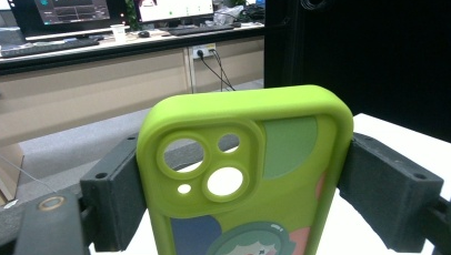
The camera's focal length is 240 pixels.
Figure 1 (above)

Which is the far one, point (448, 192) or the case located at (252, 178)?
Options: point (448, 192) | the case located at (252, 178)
point (448, 192)
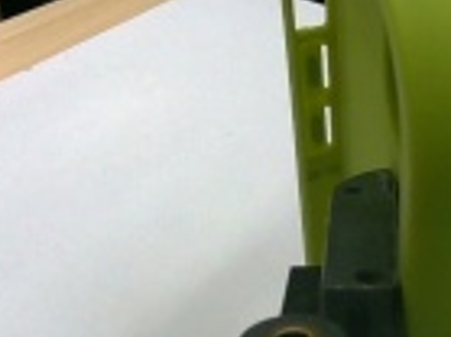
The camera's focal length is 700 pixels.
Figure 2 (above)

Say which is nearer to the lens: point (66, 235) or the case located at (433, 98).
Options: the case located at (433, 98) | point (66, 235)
the case located at (433, 98)
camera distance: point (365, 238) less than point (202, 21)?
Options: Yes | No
Yes
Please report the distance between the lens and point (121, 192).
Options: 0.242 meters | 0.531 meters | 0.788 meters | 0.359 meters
0.359 meters
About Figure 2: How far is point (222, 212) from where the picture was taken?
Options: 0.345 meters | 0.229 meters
0.345 meters
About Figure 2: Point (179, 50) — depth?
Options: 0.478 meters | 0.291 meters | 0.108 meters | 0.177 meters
0.478 meters
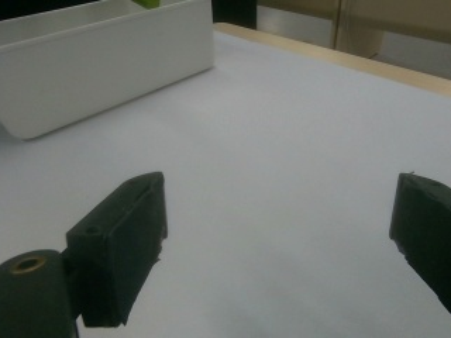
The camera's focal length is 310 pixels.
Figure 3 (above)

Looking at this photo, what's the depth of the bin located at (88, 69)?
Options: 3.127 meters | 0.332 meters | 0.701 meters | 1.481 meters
0.332 meters
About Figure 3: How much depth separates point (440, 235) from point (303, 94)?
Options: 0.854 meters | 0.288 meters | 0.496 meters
0.288 meters
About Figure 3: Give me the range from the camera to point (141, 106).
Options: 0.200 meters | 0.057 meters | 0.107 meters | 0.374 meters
0.374 meters
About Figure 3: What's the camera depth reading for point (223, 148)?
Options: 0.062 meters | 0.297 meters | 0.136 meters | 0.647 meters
0.297 meters
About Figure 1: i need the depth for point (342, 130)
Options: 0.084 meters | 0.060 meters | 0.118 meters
0.084 meters
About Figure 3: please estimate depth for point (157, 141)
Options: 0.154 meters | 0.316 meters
0.316 meters
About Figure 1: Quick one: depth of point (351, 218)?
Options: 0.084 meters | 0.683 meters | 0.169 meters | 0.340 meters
0.340 meters
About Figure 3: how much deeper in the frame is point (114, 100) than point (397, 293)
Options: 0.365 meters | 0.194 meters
0.194 meters
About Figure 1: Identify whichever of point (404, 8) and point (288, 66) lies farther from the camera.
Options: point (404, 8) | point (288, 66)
point (288, 66)
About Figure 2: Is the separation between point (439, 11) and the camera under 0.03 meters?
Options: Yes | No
No
